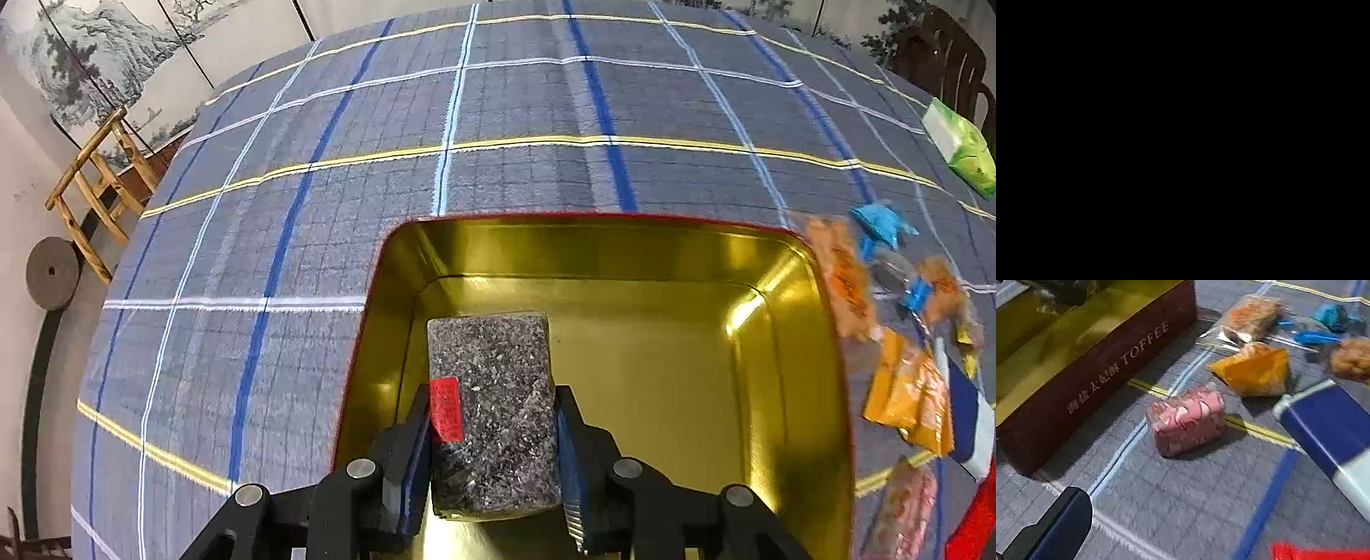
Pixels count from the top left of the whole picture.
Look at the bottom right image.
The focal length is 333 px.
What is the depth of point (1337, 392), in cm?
23.6
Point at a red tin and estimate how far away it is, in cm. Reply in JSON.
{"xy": [1100, 362], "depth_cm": 23.6}
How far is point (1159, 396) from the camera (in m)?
0.26
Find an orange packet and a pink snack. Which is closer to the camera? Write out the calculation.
Orange packet: pixel (1255, 368), depth ≈ 23.2 cm
Pink snack: pixel (1186, 421), depth ≈ 20.3 cm
Depths: 20.3 < 23.2
Closer to the camera: pink snack
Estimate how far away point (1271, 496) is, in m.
0.20
